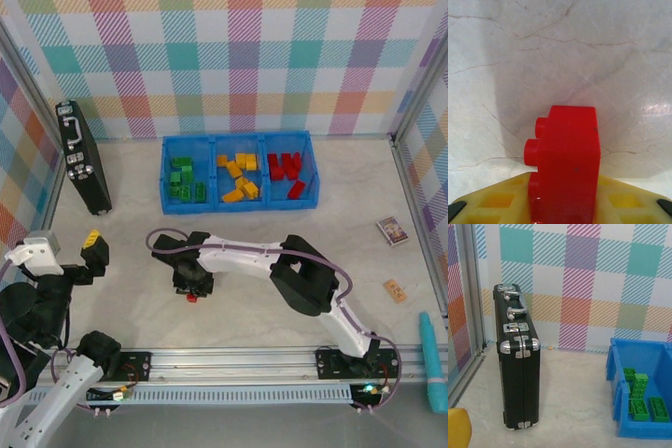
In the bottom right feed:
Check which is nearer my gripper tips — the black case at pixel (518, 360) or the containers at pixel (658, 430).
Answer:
the black case
